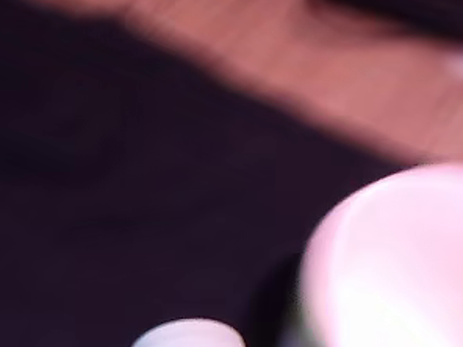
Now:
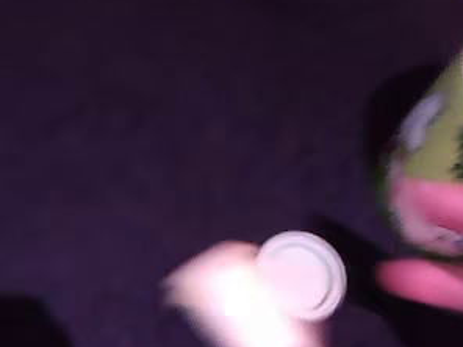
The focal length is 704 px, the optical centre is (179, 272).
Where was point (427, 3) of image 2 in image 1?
[293, 168]
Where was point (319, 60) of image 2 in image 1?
[168, 279]
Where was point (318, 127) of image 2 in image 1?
out of view
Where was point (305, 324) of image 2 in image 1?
out of view
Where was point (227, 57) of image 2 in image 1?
[45, 310]
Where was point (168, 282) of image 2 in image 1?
out of view
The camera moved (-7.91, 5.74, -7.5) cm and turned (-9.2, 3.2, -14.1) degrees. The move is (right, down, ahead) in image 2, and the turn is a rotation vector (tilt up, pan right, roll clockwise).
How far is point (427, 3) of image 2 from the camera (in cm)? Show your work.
Match in image 1: (293, 168)
Lens distortion: small
With the camera's turn undone = (293, 168) rotated by (9.2, -3.2, 14.1) degrees = (293, 79)
Shift in x = 293 − 427 = -134 px
Pixels from centre = 293 − 179 = 114 px
Depth = (focal length × move right − pixels from centre × move ahead) ÷ shift = (704 × (-7.91) − 114 × (-7.5)) ÷ (-134) = (-5568.64 − (-855)) ÷ (-134) = -4713.64 ÷ (-134) = 35.2 cm
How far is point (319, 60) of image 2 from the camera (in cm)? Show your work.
Match in image 1: (168, 279)
Lens distortion: small
With the camera's turn undone = (168, 279) rotated by (9.2, -3.2, 14.1) degrees = (141, 158)
Shift in x = 141 − 319 = -178 px
Pixels from centre = 141 − 179 = -38 px
Depth = (focal length × move right − pixels from centre × move ahead) ÷ shift = (704 × (-7.91) − (-38) × (-7.5)) ÷ (-178) = (-5568.64 − 285) ÷ (-178) = -5853.64 ÷ (-178) = 32.9 cm
